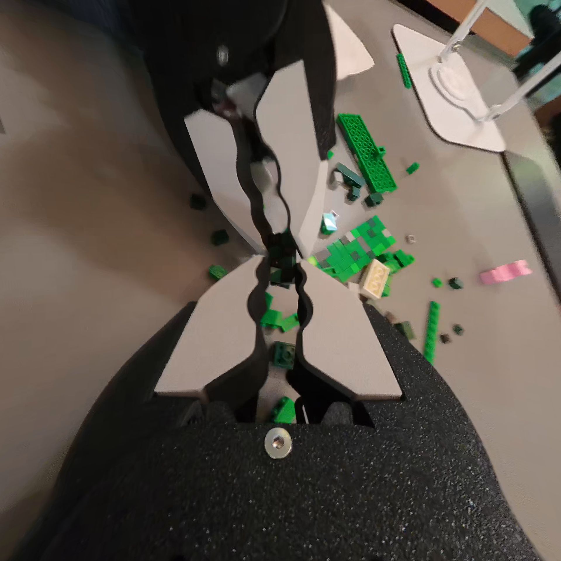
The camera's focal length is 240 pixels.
Pixel <358, 4> is at a depth of 36 cm.
Measured from the camera, pixel <549, 325> is 28 cm away.
Pixel <15, 73> has a depth from the camera of 16 cm.
Looking through the camera, pixel <328, 505> is about 4 cm away.
